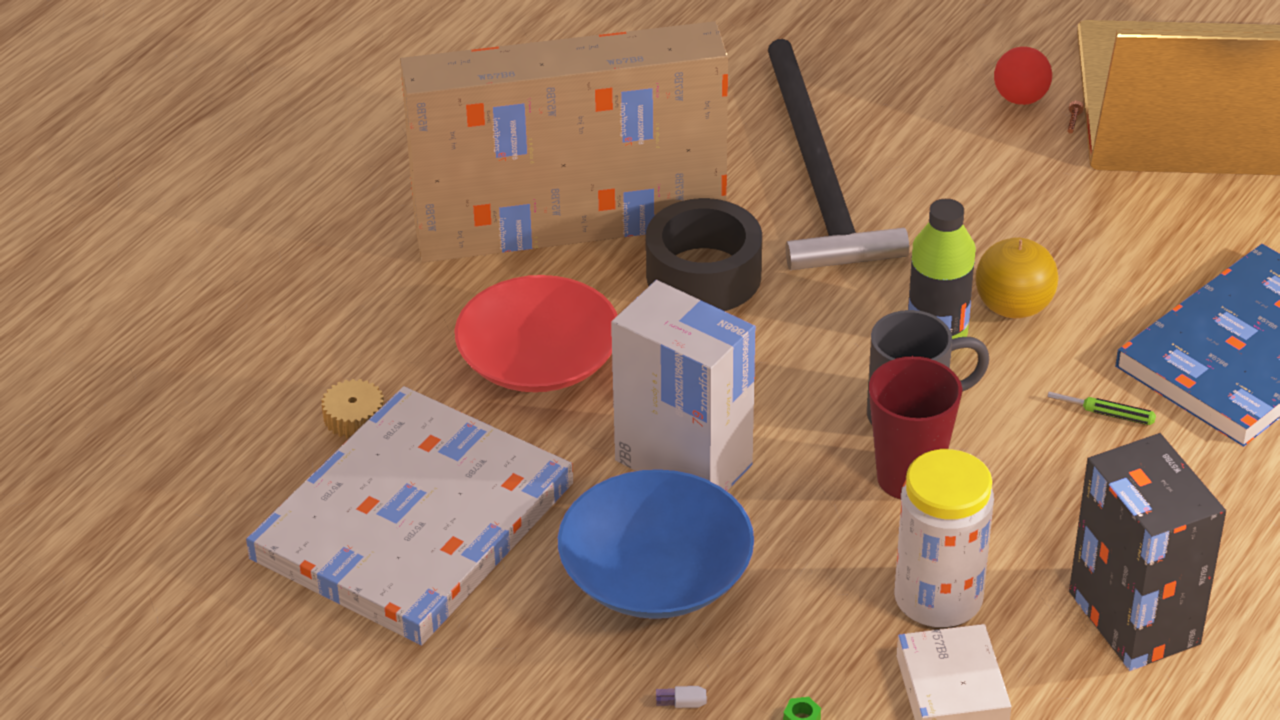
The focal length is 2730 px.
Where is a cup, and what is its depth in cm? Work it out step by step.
Location: (910, 415)
Edge pixels: (872, 428), (953, 428)
Size in pixels = 953 - 872 = 81 px
Actual size: about 6.6 cm
Depth = focal length * actual size / size in pixels = 2730 * 6.6 / 81 = 222.4 cm
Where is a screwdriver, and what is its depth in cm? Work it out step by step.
Location: (1110, 408)
Edge pixels: (1048, 394), (1154, 418)
Size in pixels = sqrt((1154 - 1048)^2 + (418 - 394)^2) = 109 px
Actual size: about 9.2 cm
Depth = focal length * actual size / size in pixels = 2730 * 9.2 / 109 = 230.4 cm
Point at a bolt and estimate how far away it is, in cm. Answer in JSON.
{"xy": [1074, 112], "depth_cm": 265.0}
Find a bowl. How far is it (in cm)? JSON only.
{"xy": [536, 332], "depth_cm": 243.6}
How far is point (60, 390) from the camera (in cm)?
239.5
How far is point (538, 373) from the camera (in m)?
2.396
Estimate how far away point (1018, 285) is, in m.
2.400
